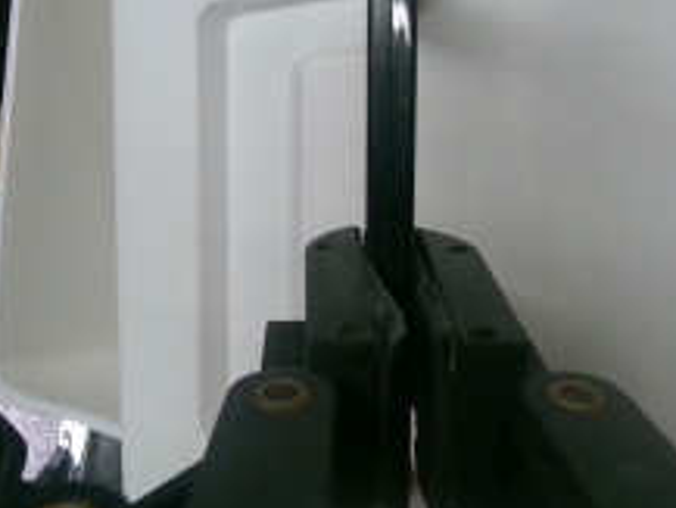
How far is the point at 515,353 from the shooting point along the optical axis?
0.246 feet

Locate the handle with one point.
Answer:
(387, 76)

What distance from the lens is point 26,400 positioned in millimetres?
321

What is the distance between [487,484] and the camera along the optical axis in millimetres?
78

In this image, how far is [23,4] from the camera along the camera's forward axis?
0.337 m

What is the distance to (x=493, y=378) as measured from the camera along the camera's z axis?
0.076 metres

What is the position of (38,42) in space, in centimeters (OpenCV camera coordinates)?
(-15.5, -11.0, 34.6)

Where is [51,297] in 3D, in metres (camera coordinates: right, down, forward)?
(-0.154, 0.023, 0.361)

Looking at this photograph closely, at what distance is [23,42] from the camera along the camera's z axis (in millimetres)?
339

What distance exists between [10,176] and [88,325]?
94mm

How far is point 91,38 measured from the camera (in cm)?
36.9

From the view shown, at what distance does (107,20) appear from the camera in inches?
14.77
